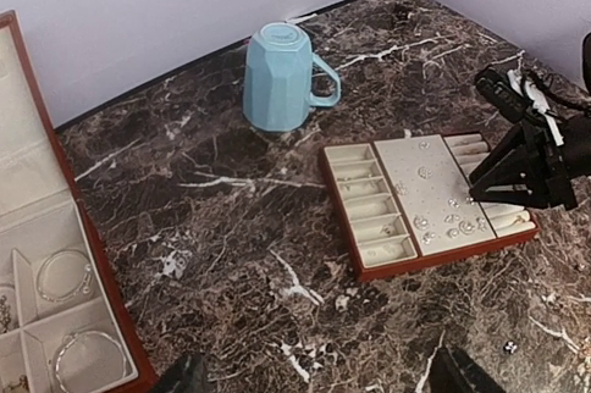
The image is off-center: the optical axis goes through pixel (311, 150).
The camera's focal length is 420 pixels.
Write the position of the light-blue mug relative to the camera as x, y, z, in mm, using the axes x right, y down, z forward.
(-36, -56, 463)
